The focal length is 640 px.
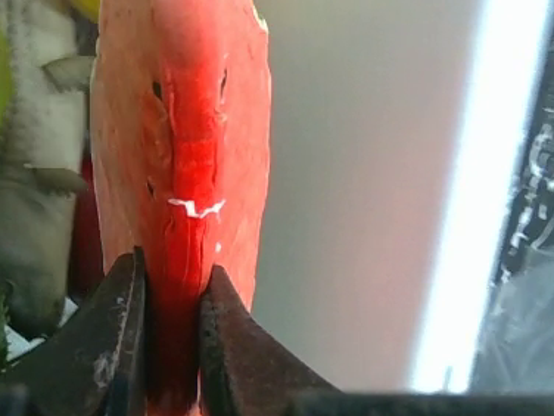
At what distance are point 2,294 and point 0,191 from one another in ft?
0.112

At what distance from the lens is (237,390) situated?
0.076m

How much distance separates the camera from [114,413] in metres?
0.068

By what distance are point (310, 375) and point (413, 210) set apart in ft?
0.306

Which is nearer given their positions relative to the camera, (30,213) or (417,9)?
(417,9)

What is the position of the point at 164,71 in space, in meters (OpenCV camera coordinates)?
(-0.017, -0.021, 0.095)

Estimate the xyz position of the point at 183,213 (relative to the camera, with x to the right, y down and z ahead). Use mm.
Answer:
(-16, 1, 109)

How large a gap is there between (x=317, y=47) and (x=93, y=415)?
0.475 ft

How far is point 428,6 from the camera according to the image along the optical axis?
0.157 meters

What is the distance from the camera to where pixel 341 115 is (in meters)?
0.183

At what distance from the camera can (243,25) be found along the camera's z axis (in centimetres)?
10.4

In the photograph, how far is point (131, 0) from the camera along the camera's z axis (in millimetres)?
96

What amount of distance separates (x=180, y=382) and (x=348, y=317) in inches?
2.92

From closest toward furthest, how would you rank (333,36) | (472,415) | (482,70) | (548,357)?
(472,415), (482,70), (333,36), (548,357)

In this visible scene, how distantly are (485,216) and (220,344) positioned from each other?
100 mm

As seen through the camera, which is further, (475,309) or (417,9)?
(475,309)

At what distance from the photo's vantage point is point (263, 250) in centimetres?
21.4

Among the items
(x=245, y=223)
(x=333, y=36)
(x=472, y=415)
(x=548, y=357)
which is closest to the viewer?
(x=472, y=415)

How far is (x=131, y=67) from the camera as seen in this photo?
4.03 inches

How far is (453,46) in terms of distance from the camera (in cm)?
15.4

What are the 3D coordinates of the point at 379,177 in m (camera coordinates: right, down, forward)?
(0.026, -0.008, 0.175)

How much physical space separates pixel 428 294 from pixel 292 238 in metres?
0.049

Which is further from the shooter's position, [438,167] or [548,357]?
[548,357]
